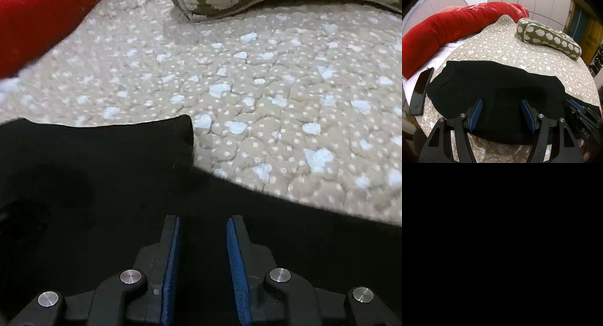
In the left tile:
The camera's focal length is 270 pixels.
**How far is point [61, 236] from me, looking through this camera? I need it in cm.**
13.7

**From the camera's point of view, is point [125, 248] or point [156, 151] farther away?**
point [156, 151]

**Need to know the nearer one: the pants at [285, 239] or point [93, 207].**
pants at [285, 239]

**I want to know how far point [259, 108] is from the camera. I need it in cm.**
18.7

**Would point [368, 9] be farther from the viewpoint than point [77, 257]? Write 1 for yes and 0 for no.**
1

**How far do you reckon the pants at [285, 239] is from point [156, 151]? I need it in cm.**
8.7

